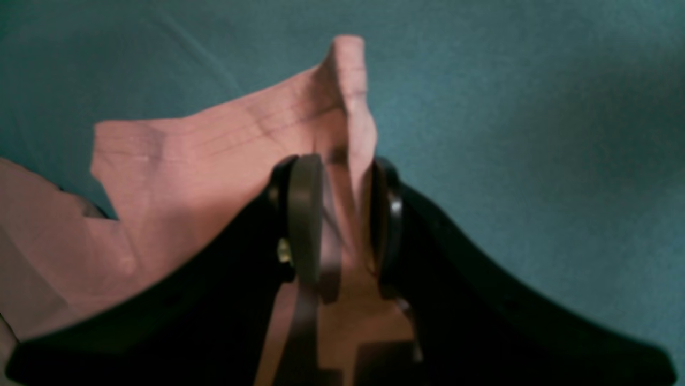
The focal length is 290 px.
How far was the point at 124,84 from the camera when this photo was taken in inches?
5.95

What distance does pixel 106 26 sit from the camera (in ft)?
0.50

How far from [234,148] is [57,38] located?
0.467ft

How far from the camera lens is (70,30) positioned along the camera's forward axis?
0.16m

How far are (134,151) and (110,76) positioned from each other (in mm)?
55

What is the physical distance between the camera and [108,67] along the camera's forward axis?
0.15 metres

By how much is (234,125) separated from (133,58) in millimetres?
71

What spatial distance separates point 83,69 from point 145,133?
2.76 inches

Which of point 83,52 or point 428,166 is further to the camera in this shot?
point 83,52

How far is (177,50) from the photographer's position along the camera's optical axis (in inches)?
5.36

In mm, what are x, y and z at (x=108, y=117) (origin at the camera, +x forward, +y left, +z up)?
(158, 127, 41)

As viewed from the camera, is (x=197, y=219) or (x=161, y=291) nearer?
(x=161, y=291)

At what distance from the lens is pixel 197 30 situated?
131 mm

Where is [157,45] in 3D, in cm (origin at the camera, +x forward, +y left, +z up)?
(14.0, 8.9, 7.1)

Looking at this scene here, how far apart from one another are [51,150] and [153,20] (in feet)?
0.37

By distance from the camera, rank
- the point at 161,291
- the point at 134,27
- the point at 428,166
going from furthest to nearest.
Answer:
the point at 134,27 > the point at 428,166 > the point at 161,291

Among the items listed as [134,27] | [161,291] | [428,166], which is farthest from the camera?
[134,27]

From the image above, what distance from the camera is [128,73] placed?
14.9 centimetres

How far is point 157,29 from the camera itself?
13.9 cm

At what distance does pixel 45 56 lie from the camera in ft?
0.56

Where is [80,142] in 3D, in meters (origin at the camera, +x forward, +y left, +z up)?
(0.168, 0.152, 0.029)
